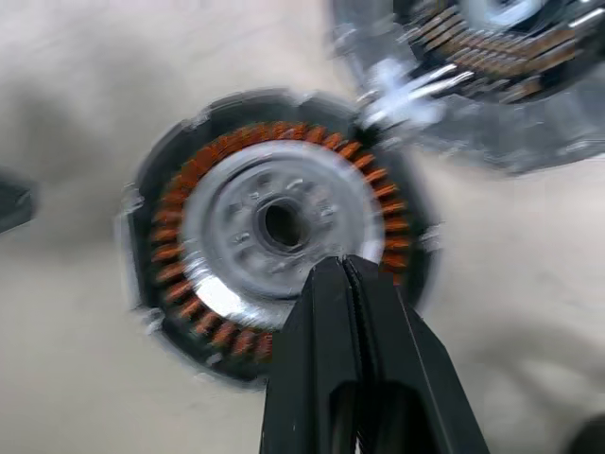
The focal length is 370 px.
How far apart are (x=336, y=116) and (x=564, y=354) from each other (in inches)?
4.53

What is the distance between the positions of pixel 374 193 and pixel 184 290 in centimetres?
6.7

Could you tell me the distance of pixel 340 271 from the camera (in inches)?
3.34

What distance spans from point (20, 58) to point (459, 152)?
7.03 inches

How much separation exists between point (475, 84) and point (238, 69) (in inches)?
3.80

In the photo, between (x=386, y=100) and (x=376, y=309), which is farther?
(x=386, y=100)

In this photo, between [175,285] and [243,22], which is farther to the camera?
[243,22]

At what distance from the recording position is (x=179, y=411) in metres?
0.117

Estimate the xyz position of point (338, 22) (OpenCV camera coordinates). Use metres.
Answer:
(0.013, -0.064, 0.116)

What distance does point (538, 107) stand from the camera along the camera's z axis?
105mm

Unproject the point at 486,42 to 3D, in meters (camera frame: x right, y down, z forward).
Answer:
(0.053, -0.052, 0.104)

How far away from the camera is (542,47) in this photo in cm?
9.9

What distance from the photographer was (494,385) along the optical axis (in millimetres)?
124

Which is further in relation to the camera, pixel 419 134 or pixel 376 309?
pixel 419 134

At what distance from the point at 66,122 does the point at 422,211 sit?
0.139 m

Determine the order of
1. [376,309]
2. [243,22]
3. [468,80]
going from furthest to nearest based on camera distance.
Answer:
[243,22] > [468,80] > [376,309]

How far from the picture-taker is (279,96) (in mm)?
131

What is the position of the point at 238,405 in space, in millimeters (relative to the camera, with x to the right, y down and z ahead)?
(-19, 57, 119)

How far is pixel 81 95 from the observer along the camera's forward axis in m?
0.151

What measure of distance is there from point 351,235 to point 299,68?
8.6cm

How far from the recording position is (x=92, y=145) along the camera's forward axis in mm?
144

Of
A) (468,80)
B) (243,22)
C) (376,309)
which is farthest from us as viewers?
(243,22)

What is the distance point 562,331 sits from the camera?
131 mm
